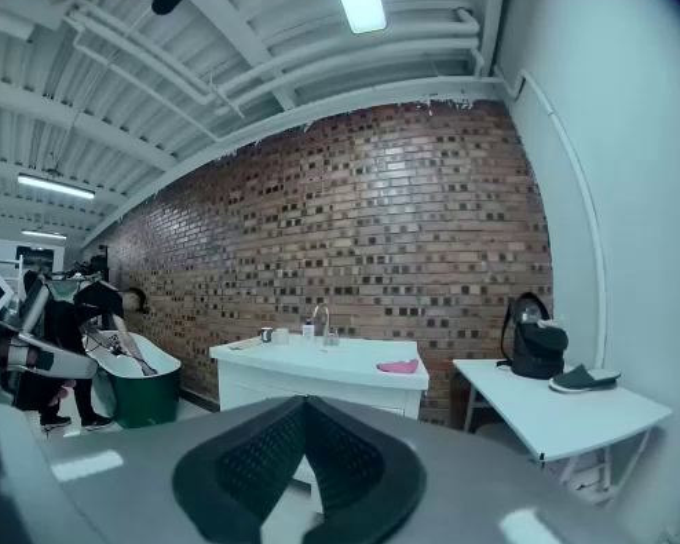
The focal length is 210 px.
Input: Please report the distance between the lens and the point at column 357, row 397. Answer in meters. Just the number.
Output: 0.74
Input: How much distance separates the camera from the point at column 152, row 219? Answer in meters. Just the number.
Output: 1.93
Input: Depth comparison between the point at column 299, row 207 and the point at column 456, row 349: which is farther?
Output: point at column 299, row 207
